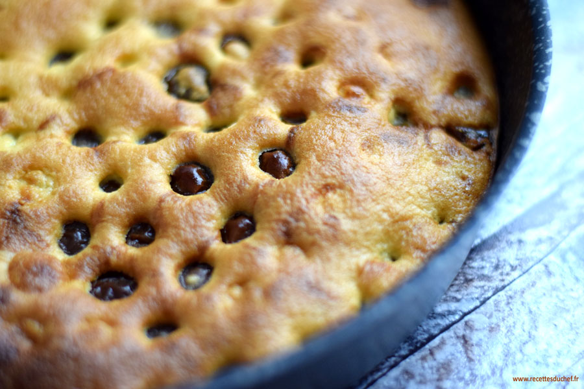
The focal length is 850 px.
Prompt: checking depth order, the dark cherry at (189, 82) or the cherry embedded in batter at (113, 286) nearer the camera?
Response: The cherry embedded in batter.

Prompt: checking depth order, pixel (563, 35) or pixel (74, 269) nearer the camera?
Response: Pixel (74, 269).

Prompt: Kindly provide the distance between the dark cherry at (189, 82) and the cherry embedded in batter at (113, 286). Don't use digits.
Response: Nine centimetres.

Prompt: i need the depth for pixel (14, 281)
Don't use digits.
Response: Twenty-eight centimetres.

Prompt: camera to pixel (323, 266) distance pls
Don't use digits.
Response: Twenty-eight centimetres.

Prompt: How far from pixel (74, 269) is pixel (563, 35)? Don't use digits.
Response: Twenty-six centimetres.

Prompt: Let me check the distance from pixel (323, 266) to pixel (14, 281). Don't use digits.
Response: Ten centimetres.

